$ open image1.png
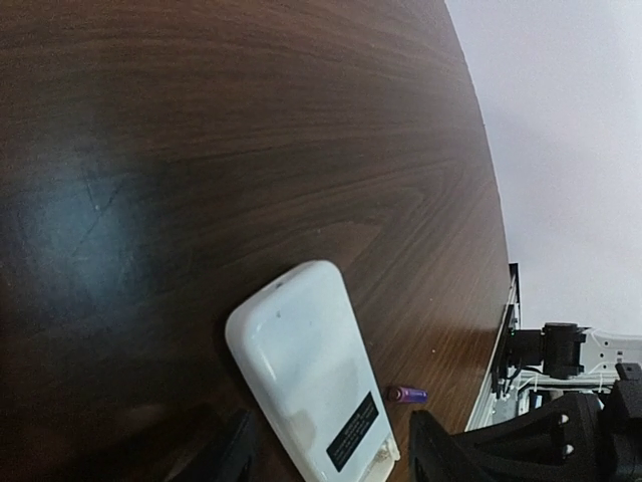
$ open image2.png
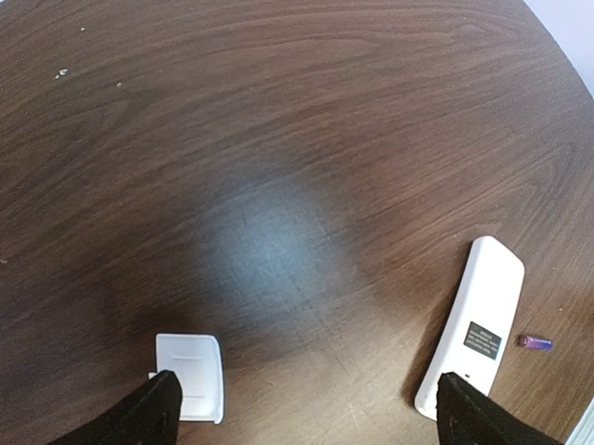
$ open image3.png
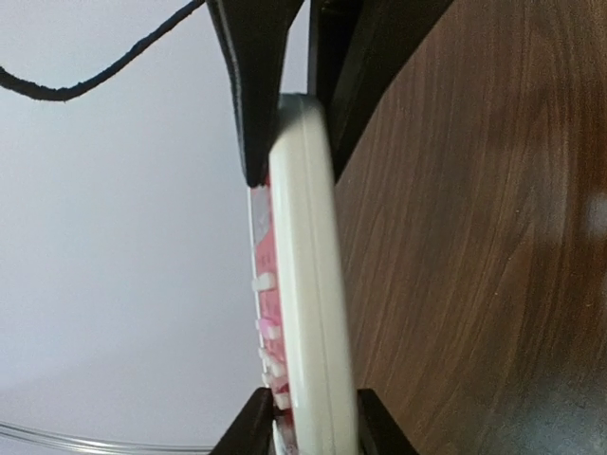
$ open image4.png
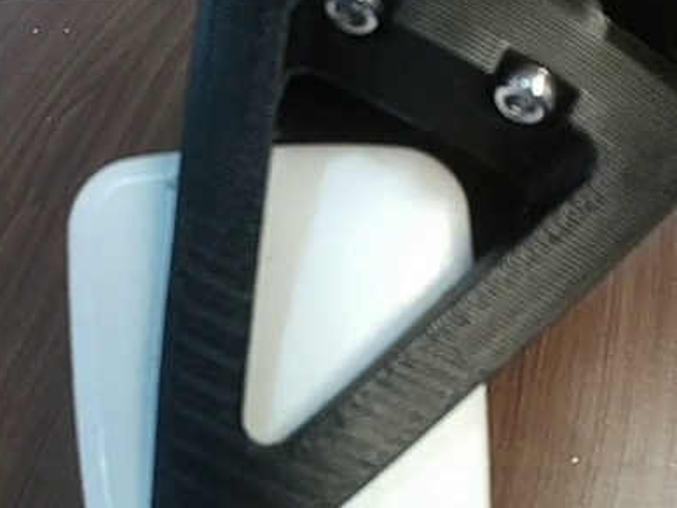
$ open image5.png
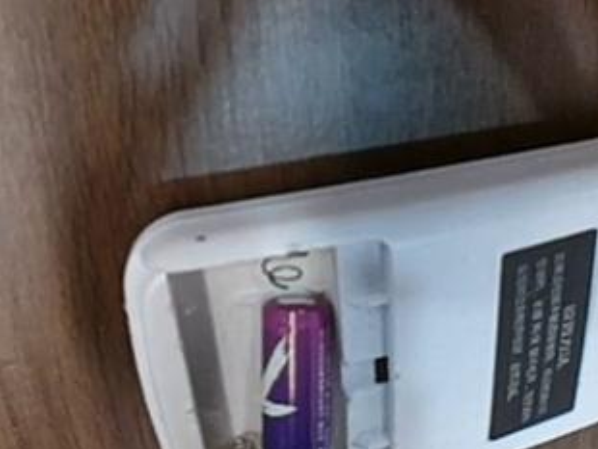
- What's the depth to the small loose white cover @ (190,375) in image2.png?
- Around 14.6 cm.
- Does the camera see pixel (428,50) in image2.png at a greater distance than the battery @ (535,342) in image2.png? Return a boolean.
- True
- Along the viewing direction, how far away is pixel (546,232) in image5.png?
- Around 8.9 cm.
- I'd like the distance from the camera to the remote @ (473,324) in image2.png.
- Around 17.9 cm.
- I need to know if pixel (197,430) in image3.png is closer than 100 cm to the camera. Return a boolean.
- True
